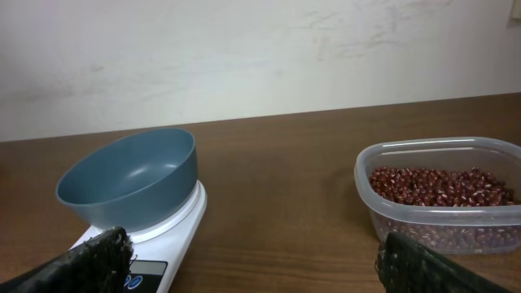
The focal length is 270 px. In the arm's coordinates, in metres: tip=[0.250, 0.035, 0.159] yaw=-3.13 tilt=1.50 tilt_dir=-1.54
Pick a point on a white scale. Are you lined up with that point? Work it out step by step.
White scale: pixel (161, 241)
Going straight down, the gripper lands: below the picture
Gap right in the picture ≈ -0.145 m
Gap up in the picture ≈ 0.150 m
Picture right, in the arm's axes = (cos(yaw), sin(yaw)) = (cos(-3.13), sin(-3.13)) = (-1.000, -0.012)
Picture up, in the arm's axes = (-sin(yaw), cos(yaw)) = (0.012, -1.000)
Move = gap right × picture right + gap up × picture up = -0.145 × (-1.000, -0.012) + 0.150 × (0.012, -1.000) = (0.147, -0.148) m
Goal = tip + move = (0.250, 0.035) + (0.147, -0.148) = (0.397, -0.113) m
Distance to move = √(0.147² + (-0.148)²) = 0.209 m
Lined up (within 0.02 m)? 0.209 ≥ 0.02, so no
